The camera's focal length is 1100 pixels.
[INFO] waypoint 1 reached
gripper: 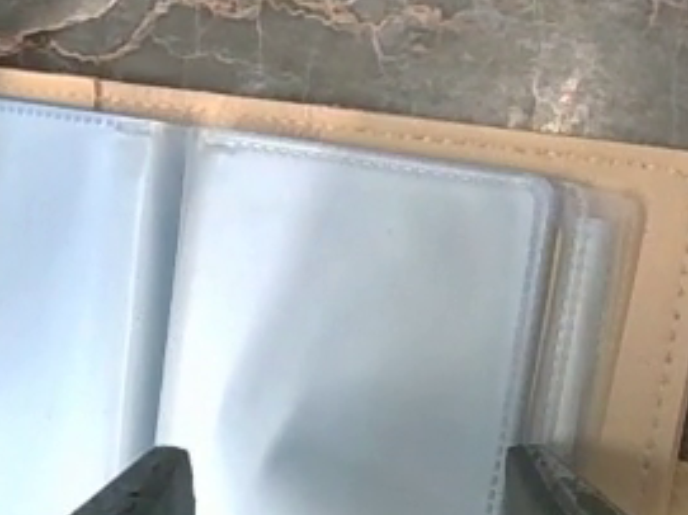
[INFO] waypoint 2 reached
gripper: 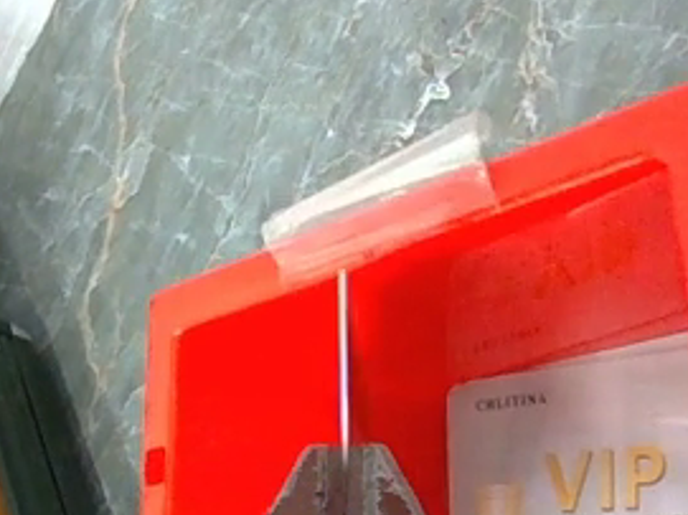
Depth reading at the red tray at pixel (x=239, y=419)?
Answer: 207 millimeters.
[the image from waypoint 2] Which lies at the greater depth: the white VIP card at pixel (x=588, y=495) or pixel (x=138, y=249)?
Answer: Pixel (x=138, y=249).
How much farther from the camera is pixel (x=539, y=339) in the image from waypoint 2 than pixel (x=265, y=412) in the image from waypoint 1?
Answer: 50 millimeters.
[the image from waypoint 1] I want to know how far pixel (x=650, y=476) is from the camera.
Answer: 148 millimeters.
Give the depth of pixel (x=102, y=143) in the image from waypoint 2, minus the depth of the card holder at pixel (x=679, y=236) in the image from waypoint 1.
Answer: 267 millimeters.
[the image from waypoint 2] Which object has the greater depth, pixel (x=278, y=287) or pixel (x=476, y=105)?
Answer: Pixel (x=476, y=105).
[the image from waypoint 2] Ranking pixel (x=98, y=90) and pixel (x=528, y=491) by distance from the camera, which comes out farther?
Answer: Pixel (x=98, y=90).
